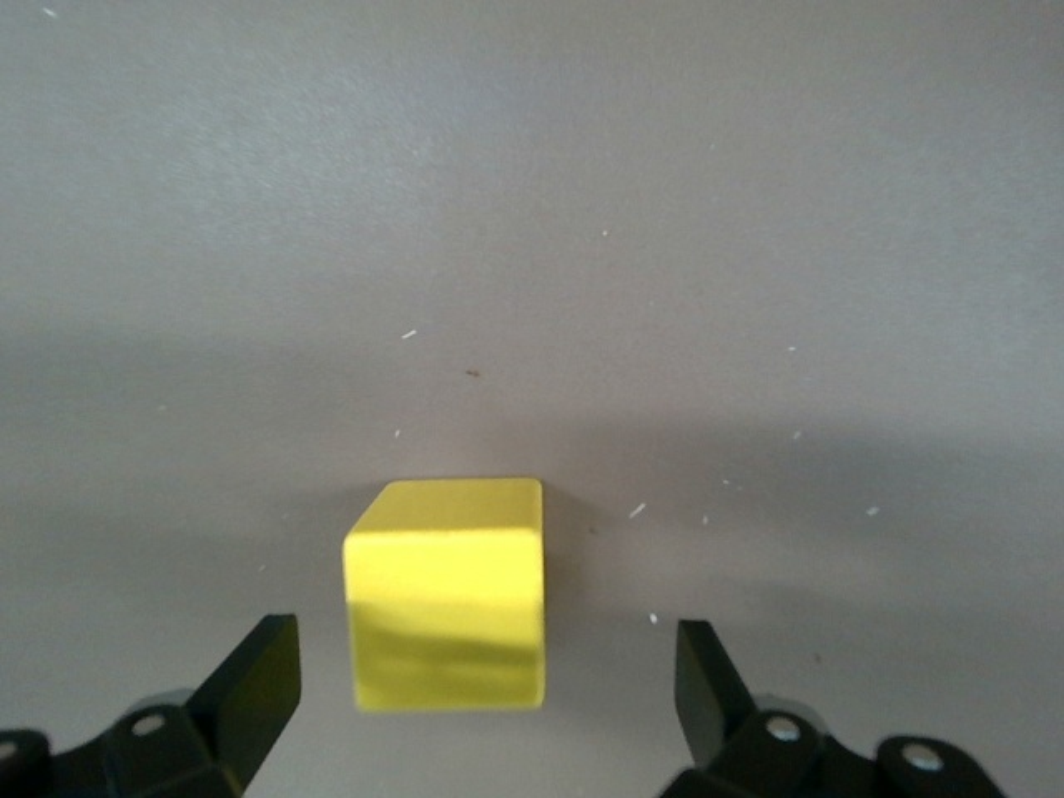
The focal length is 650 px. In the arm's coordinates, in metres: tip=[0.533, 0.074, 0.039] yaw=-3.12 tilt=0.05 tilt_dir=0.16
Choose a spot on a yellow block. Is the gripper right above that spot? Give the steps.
Yellow block: at (446, 594)
Going straight down, the gripper lands at: (493, 635)
Gap right in the picture ≈ -0.011 m
Gap up in the picture ≈ 0.013 m
Picture right, in the arm's axes = (cos(yaw), sin(yaw)) = (cos(-3.12), sin(-3.12)) = (-1.000, -0.022)
Picture up, in the arm's axes = (-sin(yaw), cos(yaw)) = (0.022, -1.000)
Move = gap right · picture right + gap up · picture up = -0.011 · (-1.000, -0.022) + 0.013 · (0.022, -1.000) = (0.011, -0.013) m
New position = tip + move = (0.533, 0.074) + (0.011, -0.013) = (0.544, 0.061) m
Length of the move = √(0.011² + (-0.013)²) = 0.017 m
Lined up (within 0.02 m)? 0.017 < 0.02, so yes
